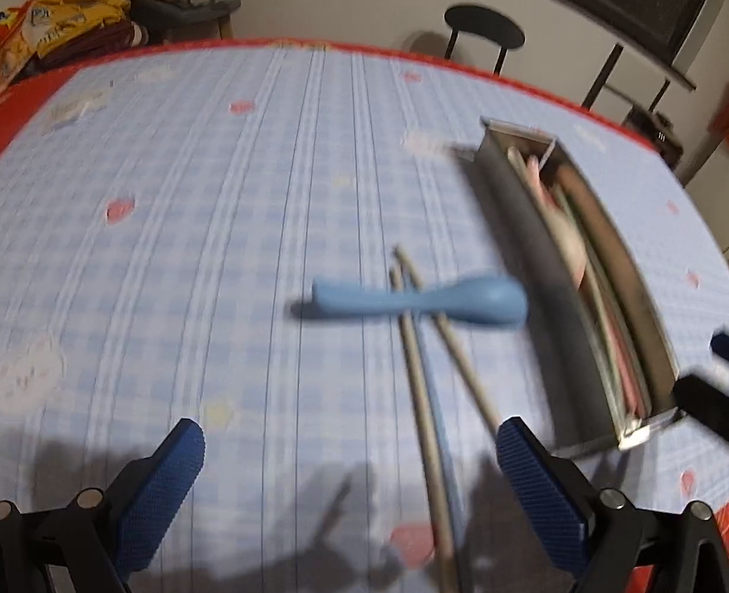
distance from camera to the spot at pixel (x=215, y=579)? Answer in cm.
12.4 cm
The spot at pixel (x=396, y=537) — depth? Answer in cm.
15.1 cm
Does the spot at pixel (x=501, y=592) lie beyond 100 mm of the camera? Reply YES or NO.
YES
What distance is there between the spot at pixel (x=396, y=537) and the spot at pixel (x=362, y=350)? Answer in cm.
10.4 cm
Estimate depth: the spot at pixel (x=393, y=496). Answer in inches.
6.4 in
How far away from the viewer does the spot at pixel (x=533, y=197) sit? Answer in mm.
246 mm
